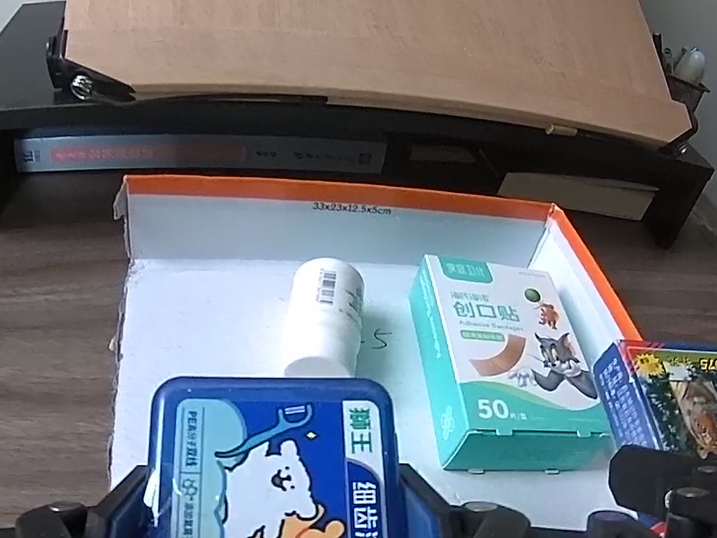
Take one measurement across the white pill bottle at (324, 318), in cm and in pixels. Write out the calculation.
Real size ≈ 3.1 cm
Edge pixels: (285, 315), (362, 322)
Size in pixels = √((362 - 285)² + (322 - 315)²) = 77 px
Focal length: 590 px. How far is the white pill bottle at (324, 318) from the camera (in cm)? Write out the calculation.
Distance = focal length · real size / size in pixels = 590 · 3.1 / 77 = 23.8 cm
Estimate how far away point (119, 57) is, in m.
0.24
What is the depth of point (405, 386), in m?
0.25
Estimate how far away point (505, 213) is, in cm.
28.9
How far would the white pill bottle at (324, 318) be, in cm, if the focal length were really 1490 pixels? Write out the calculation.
Distance = focal length · real size / size in pixels = 1490 · 3.1 / 77 = 60.0 cm
